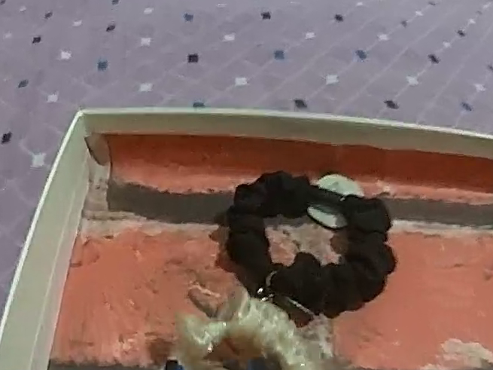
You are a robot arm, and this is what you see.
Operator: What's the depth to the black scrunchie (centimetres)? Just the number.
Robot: 15.9
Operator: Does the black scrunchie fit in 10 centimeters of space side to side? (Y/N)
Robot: Y
